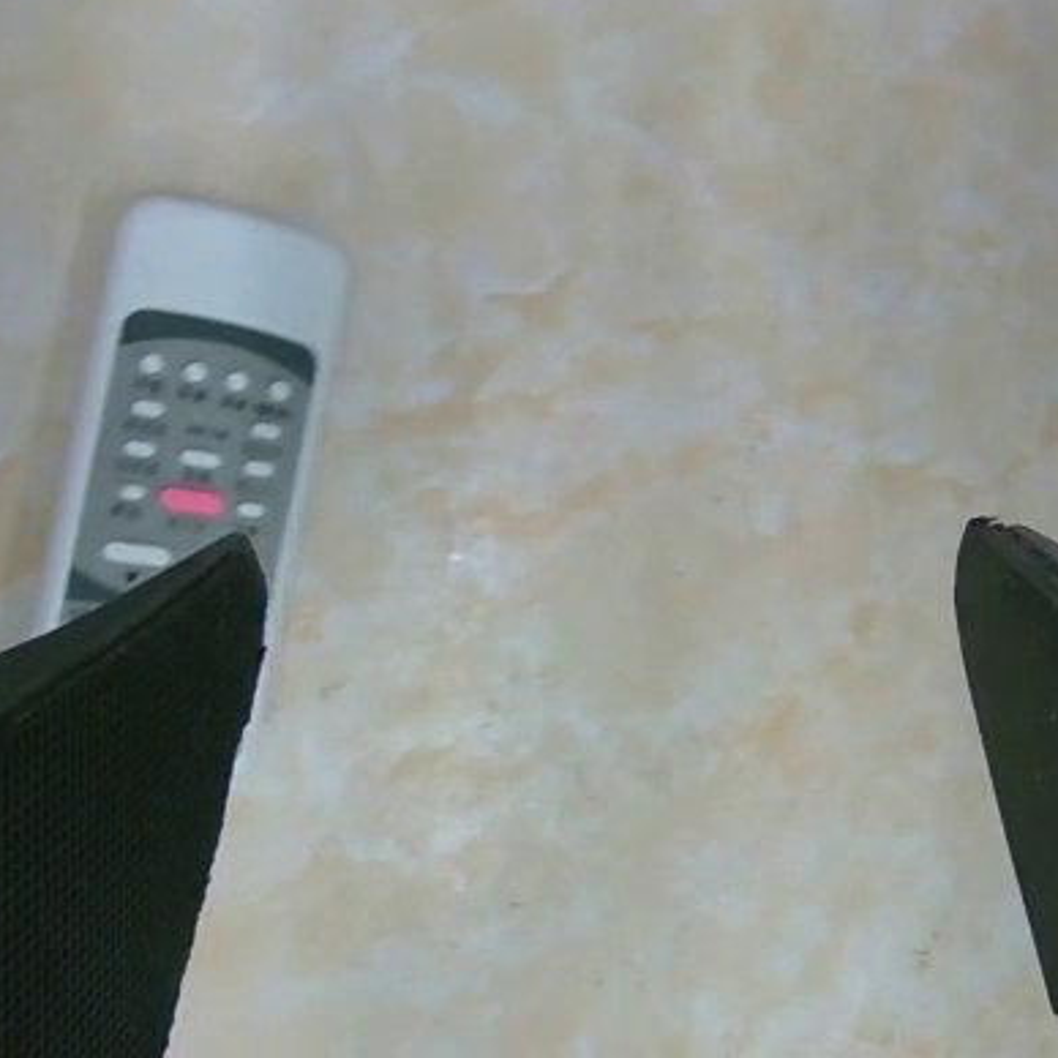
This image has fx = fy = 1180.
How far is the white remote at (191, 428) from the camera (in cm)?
25.9
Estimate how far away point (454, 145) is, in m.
0.319
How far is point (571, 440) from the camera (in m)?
0.337
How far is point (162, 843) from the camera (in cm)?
10.8
